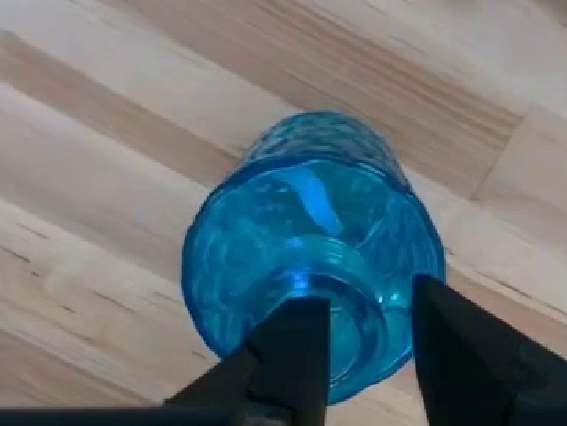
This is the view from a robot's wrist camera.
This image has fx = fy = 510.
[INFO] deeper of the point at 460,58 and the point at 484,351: point at 460,58
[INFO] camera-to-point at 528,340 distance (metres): 0.07
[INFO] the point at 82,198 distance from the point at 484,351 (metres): 0.18
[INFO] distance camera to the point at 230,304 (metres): 0.11
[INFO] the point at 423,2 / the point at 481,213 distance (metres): 0.08
